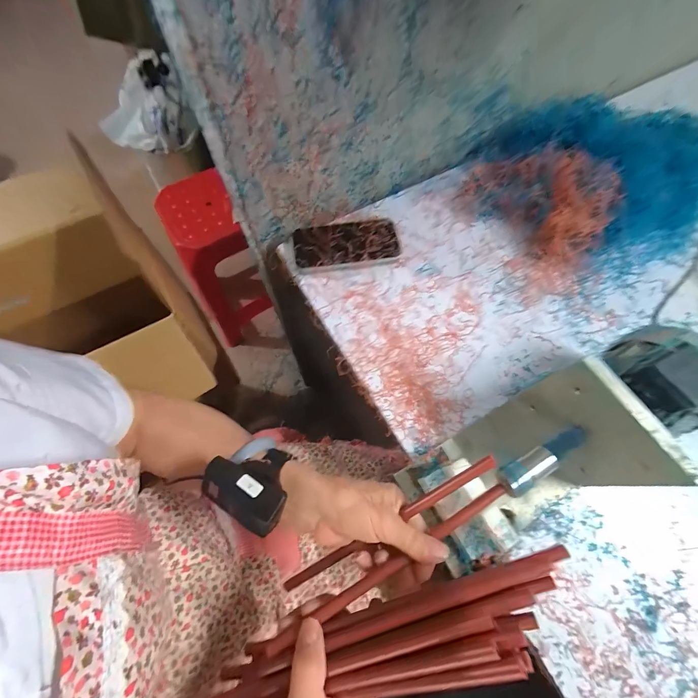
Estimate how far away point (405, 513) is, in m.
0.287
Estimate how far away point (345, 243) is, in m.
0.465
